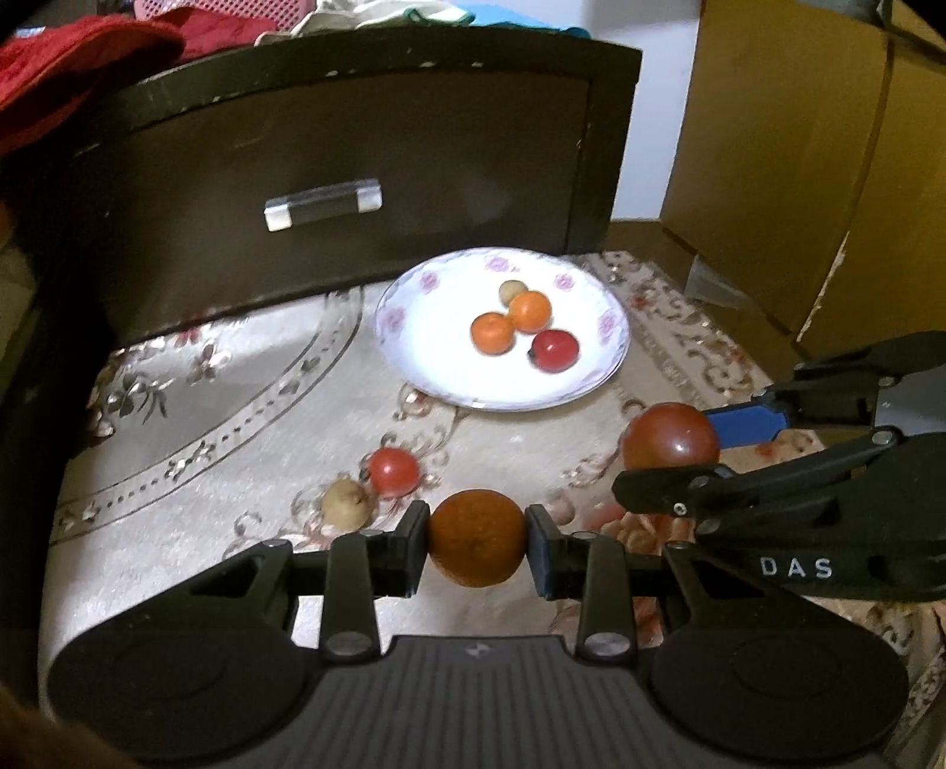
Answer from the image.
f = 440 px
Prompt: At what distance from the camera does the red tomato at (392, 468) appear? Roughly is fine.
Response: Approximately 23 centimetres.

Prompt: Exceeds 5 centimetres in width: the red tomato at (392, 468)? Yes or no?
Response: no

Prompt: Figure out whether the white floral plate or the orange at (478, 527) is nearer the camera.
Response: The closer one is the orange.

